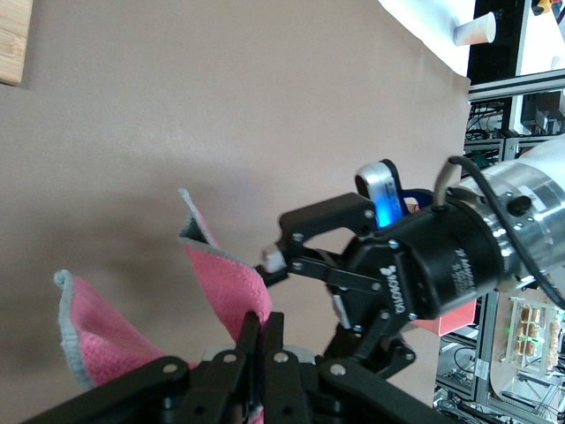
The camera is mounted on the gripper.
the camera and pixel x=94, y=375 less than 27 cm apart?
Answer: yes
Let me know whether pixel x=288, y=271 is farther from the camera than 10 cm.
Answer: yes
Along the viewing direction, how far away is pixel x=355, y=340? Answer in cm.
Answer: 24.9 cm
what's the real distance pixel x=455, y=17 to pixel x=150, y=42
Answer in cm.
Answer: 86.7 cm
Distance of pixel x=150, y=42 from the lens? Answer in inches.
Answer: 15.1 in
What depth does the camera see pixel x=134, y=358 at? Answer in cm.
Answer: 13.4 cm
